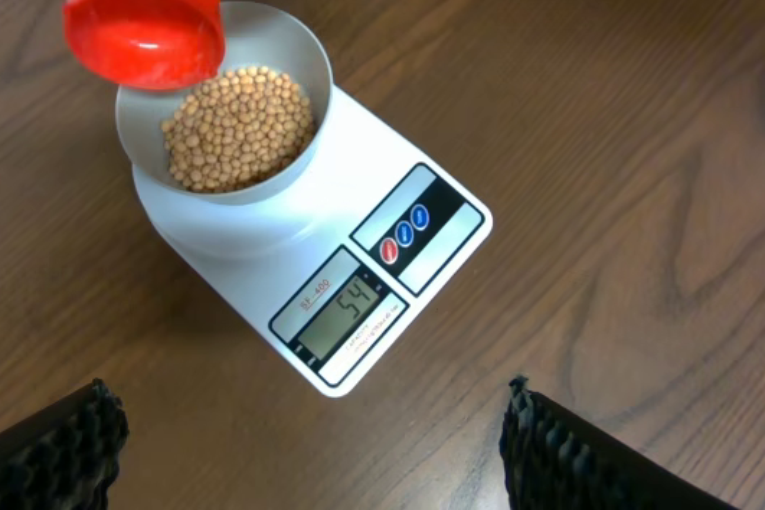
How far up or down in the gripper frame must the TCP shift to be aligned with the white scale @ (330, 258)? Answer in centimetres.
5.8 down
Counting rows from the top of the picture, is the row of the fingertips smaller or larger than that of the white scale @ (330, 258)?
larger
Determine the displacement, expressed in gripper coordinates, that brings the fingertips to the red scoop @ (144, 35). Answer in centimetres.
8.0 to the left, 6.7 up, 16.8 forward
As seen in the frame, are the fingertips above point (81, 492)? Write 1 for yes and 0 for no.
1
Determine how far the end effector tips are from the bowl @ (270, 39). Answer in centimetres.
24.5
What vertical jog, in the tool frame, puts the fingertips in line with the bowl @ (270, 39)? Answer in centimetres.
6.3 up
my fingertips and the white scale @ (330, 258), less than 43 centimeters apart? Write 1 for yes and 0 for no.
1
